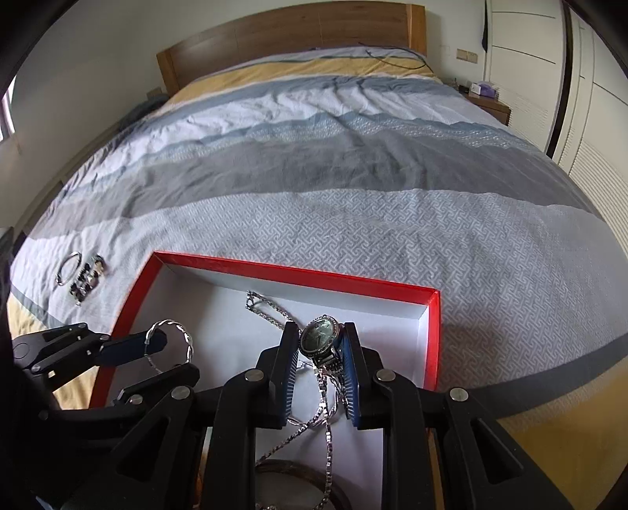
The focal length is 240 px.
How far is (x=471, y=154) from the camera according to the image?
260mm

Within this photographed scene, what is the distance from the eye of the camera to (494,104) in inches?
35.39

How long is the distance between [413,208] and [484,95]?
5.189 feet

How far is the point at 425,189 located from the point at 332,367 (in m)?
0.19

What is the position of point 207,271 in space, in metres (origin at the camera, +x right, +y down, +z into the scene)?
(-0.081, 0.003, 0.160)

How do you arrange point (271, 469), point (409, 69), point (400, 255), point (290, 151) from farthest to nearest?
point (409, 69), point (290, 151), point (400, 255), point (271, 469)

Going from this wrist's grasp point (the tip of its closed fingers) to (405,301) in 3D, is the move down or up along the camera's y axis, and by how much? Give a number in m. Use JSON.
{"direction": "up", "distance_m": 0.018}

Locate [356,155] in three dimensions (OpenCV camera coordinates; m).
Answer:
(0.045, -0.134, 0.265)

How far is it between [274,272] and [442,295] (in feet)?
0.36

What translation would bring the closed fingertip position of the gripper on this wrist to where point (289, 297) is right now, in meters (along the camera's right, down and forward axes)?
(-0.021, -0.017, 0.027)

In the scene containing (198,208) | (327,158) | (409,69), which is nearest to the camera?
(198,208)

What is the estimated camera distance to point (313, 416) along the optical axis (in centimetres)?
11.7

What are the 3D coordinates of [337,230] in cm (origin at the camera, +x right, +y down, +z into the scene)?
(1.4, -3.0, 19.2)

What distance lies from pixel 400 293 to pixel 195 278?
149mm

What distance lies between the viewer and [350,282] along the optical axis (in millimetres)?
126

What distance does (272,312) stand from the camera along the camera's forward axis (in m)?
0.16

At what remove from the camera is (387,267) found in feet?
0.54

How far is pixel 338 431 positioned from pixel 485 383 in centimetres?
9.1

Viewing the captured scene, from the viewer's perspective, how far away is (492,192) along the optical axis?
20.4 centimetres

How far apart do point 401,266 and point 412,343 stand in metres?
0.06

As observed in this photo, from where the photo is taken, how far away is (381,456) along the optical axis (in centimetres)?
9.9

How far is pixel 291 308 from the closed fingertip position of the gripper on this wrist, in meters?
0.04

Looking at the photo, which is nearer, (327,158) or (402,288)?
(402,288)

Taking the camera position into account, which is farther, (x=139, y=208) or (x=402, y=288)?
(x=139, y=208)

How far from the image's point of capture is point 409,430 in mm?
52

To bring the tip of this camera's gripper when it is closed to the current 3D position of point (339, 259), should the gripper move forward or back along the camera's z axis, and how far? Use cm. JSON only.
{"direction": "forward", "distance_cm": 4.5}

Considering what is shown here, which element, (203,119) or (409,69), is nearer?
(203,119)
